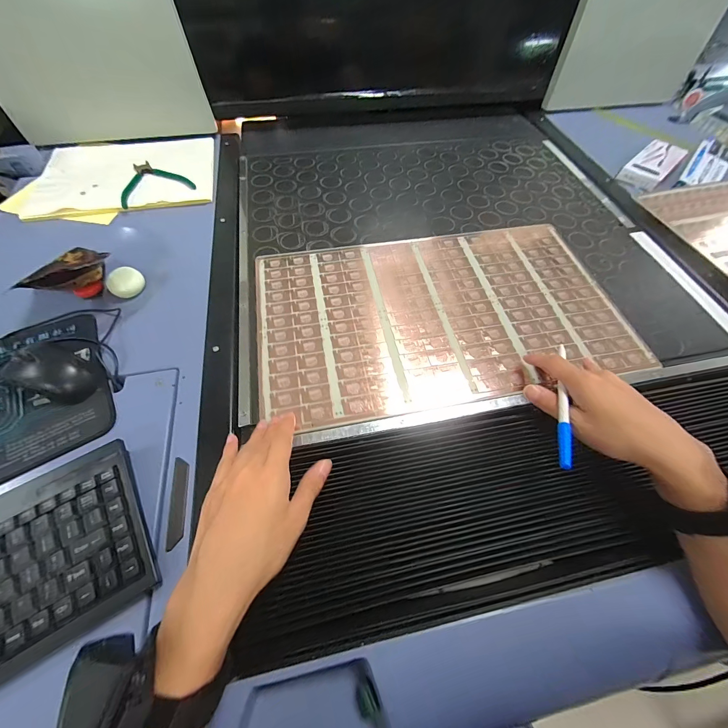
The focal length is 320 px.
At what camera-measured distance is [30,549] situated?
27.3 centimetres

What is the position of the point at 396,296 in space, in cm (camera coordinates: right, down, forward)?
(4.8, -10.0, 46.6)

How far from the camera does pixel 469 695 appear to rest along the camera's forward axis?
301mm

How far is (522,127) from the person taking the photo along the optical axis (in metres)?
0.747

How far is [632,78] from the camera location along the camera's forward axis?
745mm

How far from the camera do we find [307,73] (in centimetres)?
152.0

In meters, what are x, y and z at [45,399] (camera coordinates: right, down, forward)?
(-0.371, 0.041, 0.367)

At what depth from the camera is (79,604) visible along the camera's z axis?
25.9cm

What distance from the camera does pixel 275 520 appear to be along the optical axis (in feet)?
0.842

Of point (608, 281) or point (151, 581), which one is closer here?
point (151, 581)

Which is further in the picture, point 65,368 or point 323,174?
point 323,174

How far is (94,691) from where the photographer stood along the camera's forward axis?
0.563 ft

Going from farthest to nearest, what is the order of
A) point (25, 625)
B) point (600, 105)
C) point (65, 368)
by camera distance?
point (600, 105) → point (65, 368) → point (25, 625)

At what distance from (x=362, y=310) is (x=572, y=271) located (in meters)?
0.340

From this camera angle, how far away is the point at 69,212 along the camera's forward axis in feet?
1.771

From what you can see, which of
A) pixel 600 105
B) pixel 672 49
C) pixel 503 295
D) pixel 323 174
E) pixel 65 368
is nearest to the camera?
pixel 65 368

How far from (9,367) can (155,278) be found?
0.688 feet

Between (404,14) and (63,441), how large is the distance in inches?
77.16

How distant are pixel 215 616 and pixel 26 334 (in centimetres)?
45.4

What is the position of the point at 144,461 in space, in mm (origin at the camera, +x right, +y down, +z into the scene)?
(-234, 104, 336)

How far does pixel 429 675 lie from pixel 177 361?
43.8 cm

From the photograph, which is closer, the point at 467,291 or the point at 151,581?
the point at 151,581

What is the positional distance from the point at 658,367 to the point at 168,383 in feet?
2.035
